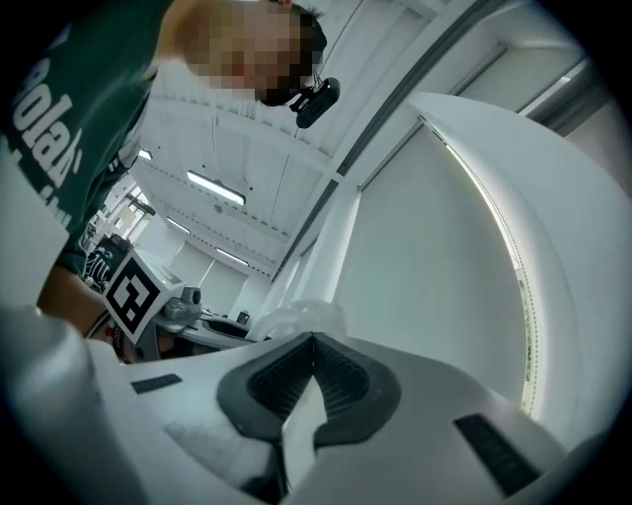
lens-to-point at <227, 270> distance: 14.7 feet
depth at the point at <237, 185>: 6.5 feet
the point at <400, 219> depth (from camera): 1.8 feet
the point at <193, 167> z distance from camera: 6.0 feet
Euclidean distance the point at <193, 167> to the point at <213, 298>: 12.4 feet
